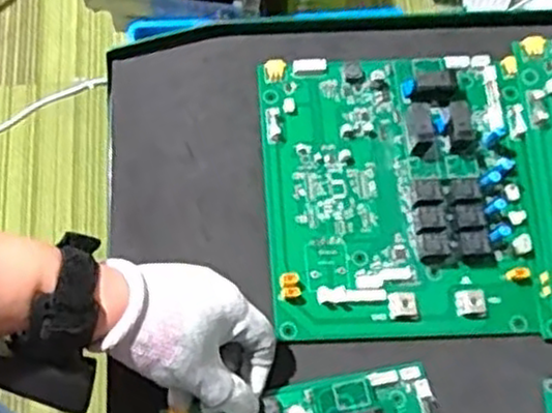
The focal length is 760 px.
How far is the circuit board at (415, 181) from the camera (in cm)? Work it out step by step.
Edges: (398, 58), (398, 338)
True span: about 19.3 cm
Apparent span = 338 - 58 = 280 px
Depth = focal length * true span / apparent span = 760 * 19.3 / 280 = 52.4 cm
